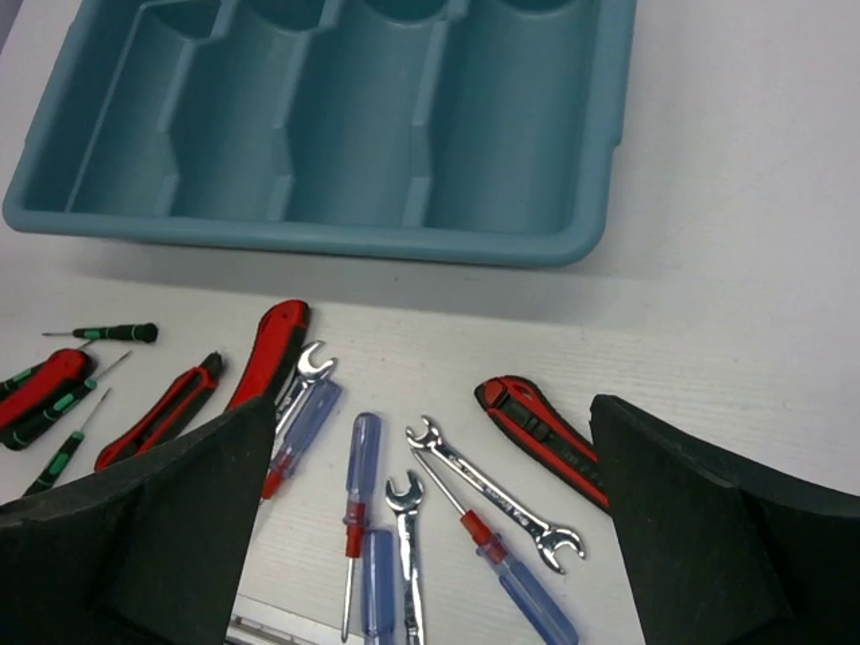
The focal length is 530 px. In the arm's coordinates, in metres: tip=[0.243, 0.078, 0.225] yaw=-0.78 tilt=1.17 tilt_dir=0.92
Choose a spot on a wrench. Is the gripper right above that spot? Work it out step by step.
Wrench: pixel (551, 536)
Spot straight below the gripper: (531, 456)
Offset right in the picture ≈ 0.009 m
Offset up in the picture ≈ -0.052 m
Picture right, in the arm's axes = (cos(yaw), sin(yaw)) = (cos(-0.78), sin(-0.78)) = (0.711, -0.703)
Picture up, in the arm's axes = (-sin(yaw), cos(yaw)) = (0.703, 0.711)
Move = offset right * picture right + offset up * picture up = 0.009 * (0.711, -0.703) + (-0.052) * (0.703, 0.711) = (-0.030, -0.043) m
New position = tip + move = (0.243, 0.078) + (-0.030, -0.043) = (0.213, 0.035) m
Length of the move = sqrt((-0.030)^2 + (-0.043)^2) = 0.052 m
Lined up (within 0.02 m)? 0.052 >= 0.02, so no
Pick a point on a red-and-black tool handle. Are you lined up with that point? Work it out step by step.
Red-and-black tool handle: pixel (515, 402)
Spot straight below the gripper: (531, 456)
Offset right in the picture ≈ -0.008 m
Offset up in the picture ≈ 0.036 m
Picture right, in the arm's axes = (cos(yaw), sin(yaw)) = (cos(-0.78), sin(-0.78)) = (0.711, -0.703)
Picture up, in the arm's axes = (-sin(yaw), cos(yaw)) = (0.703, 0.711)
Move = offset right * picture right + offset up * picture up = -0.008 * (0.711, -0.703) + 0.036 * (0.703, 0.711) = (0.020, 0.031) m
New position = tip + move = (0.243, 0.078) + (0.020, 0.031) = (0.263, 0.109) m
Length of the move = sqrt(0.020^2 + 0.031^2) = 0.037 m
Lined up (within 0.02 m)? 0.037 >= 0.02, so no
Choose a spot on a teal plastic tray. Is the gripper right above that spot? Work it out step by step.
Teal plastic tray: pixel (444, 131)
Spot straight below the gripper: (531, 456)
Offset right in the picture ≈ -0.045 m
Offset up in the picture ≈ 0.239 m
Picture right, in the arm's axes = (cos(yaw), sin(yaw)) = (cos(-0.78), sin(-0.78)) = (0.711, -0.703)
Picture up, in the arm's axes = (-sin(yaw), cos(yaw)) = (0.703, 0.711)
Move = offset right * picture right + offset up * picture up = -0.045 * (0.711, -0.703) + 0.239 * (0.703, 0.711) = (0.136, 0.202) m
New position = tip + move = (0.243, 0.078) + (0.136, 0.202) = (0.379, 0.280) m
Length of the move = sqrt(0.136^2 + 0.202^2) = 0.244 m
Lined up (within 0.02 m)? 0.244 >= 0.02, so no
